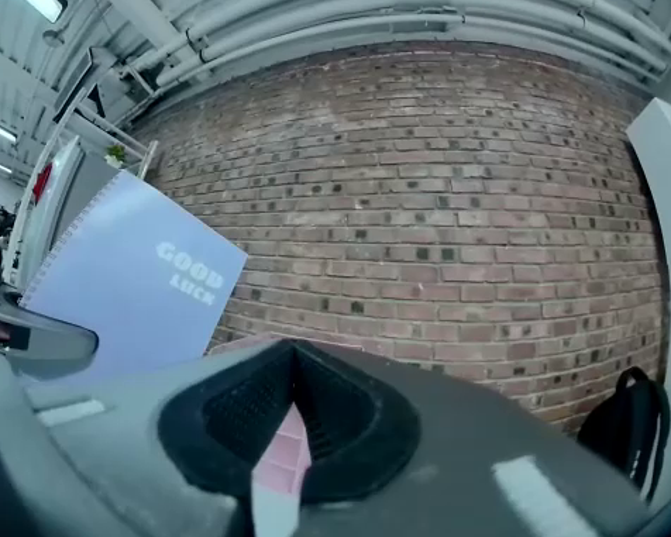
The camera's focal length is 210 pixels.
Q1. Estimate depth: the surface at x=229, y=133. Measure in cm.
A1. It's 90.5cm away.

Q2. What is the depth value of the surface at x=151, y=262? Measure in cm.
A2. 15.8cm.

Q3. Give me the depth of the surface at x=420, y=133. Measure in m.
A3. Somewhere near 0.728m.

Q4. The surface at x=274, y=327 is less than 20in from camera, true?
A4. no

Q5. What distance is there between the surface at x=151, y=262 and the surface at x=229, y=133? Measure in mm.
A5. ~1111mm

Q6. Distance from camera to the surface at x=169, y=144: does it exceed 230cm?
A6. no

